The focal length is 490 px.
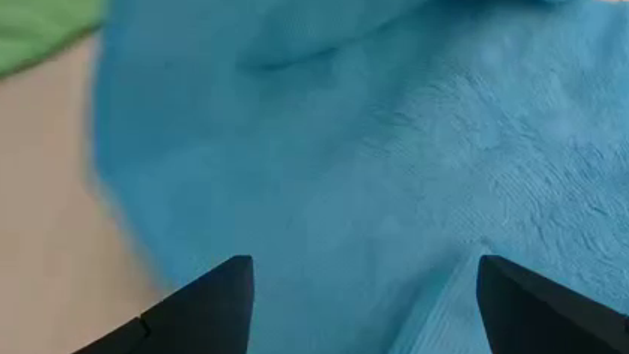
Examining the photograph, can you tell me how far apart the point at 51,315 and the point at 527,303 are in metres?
0.13

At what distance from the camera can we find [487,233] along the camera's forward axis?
0.17 meters

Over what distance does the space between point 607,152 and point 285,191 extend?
137 millimetres

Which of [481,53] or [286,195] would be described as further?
[481,53]

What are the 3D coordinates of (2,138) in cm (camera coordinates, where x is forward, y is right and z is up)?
(18.5, -11.7, 1.4)

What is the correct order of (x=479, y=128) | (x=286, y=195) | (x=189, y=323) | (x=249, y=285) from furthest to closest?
1. (x=479, y=128)
2. (x=286, y=195)
3. (x=249, y=285)
4. (x=189, y=323)

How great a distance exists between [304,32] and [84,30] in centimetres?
10.3

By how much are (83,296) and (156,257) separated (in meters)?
0.02

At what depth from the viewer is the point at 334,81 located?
21.2 centimetres

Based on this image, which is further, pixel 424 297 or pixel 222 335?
pixel 424 297

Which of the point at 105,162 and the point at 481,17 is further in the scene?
the point at 481,17

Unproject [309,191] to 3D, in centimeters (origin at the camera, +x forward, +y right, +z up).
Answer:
(17.9, -0.2, -0.5)

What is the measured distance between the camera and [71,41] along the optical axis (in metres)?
0.22

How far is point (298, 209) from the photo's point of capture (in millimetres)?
174

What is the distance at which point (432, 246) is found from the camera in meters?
0.17

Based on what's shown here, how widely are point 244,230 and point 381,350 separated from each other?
0.06 metres

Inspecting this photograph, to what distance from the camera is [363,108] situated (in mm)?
205

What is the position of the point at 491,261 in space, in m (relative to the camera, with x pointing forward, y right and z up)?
(0.101, 0.038, -0.018)

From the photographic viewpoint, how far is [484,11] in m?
0.24

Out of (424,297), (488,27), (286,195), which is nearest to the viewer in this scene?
(424,297)

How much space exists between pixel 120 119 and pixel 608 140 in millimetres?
198

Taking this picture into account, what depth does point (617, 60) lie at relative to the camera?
8.93 inches

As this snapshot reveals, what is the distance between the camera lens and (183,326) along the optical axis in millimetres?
70
